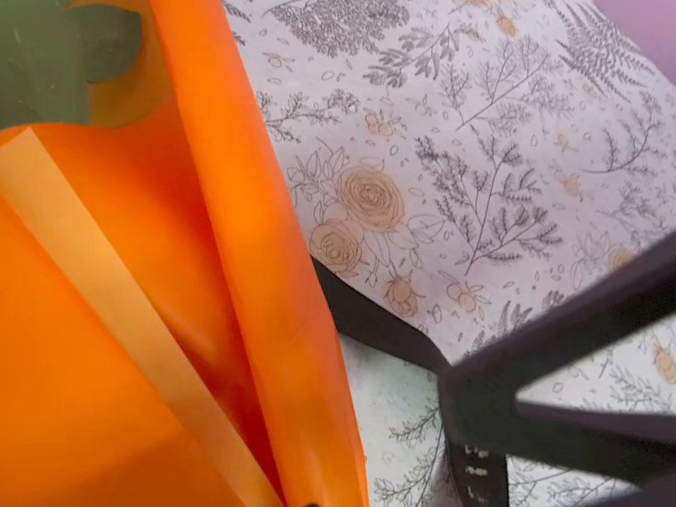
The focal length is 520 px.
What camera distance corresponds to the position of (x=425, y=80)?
1.161 feet

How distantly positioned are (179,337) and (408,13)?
0.305 m

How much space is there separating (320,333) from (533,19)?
394 mm

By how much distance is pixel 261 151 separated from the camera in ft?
0.555

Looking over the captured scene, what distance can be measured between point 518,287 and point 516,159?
0.313 feet

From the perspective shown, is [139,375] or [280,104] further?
[280,104]

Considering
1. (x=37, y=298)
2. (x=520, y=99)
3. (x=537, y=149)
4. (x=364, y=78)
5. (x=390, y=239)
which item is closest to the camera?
(x=37, y=298)

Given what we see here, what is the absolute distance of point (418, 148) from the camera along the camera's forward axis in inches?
12.48

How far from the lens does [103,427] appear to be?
12.8 cm

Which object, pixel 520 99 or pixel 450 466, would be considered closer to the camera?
pixel 450 466

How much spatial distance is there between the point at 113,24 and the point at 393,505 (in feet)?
0.722

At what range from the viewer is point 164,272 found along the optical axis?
0.160 meters

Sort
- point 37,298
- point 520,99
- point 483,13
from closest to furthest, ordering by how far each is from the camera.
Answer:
point 37,298, point 520,99, point 483,13

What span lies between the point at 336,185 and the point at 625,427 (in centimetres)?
19.1

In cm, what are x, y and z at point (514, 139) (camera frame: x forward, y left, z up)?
(36.0, -11.7, 6.9)

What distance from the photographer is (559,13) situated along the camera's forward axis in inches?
18.95

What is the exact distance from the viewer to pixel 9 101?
18.4cm

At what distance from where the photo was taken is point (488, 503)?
0.209 metres

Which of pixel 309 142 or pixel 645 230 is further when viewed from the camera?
pixel 645 230

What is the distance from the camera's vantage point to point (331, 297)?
0.235 m

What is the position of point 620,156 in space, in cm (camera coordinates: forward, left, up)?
(40.3, -20.8, 6.5)

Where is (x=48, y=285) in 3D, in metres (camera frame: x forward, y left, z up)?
(0.139, 0.080, -0.009)

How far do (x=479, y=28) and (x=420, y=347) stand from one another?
273 millimetres
